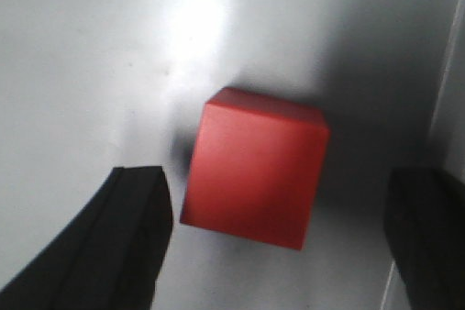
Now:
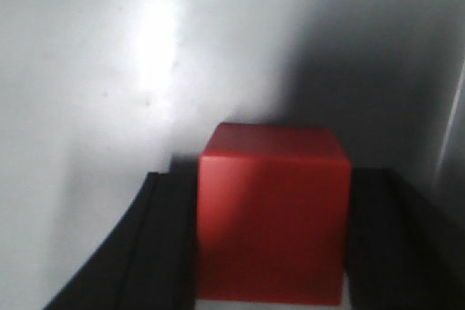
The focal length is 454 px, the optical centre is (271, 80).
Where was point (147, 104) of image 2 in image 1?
[166, 73]
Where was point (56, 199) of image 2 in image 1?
[88, 155]
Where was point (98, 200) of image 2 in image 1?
[124, 156]
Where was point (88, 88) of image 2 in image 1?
[116, 59]
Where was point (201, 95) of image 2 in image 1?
[213, 66]
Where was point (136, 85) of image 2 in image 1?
[156, 57]
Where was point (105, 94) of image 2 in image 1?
[130, 64]
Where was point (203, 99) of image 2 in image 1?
[214, 69]
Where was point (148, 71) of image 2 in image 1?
[167, 45]
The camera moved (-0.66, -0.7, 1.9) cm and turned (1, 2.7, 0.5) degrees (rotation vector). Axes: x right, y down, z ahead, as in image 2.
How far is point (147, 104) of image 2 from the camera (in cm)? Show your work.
Match in image 1: (166, 73)
Lens distortion: small
With the camera's turn undone = (166, 73) rotated by (-1, -2.7, -0.5) degrees = (143, 82)
Parallax in y = 82 − 104 = -22 px
Pixels from centre = 82 − 80 = 2 px
Depth = (focal length × move down − pixels from centre × move ahead) ÷ parallax = (454 × (-0.7) − 2 × 1.9) ÷ (-22) = (-317.8 − 3.8) ÷ (-22) = -321.6 ÷ (-22) = 14.6 cm
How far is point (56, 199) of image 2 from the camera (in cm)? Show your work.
Match in image 1: (88, 155)
Lens distortion: small
With the camera's turn undone = (88, 155) rotated by (-1, -2.7, -0.5) degrees = (63, 167)
Parallax in y = 167 − 199 = -32 px
Pixels from centre = 167 − 80 = 87 px
Depth = (focal length × move down − pixels from centre × move ahead) ÷ parallax = (454 × (-0.7) − 87 × 1.9) ÷ (-32) = (-317.8 − 165.3) ÷ (-32) = -483.1 ÷ (-32) = 15.1 cm
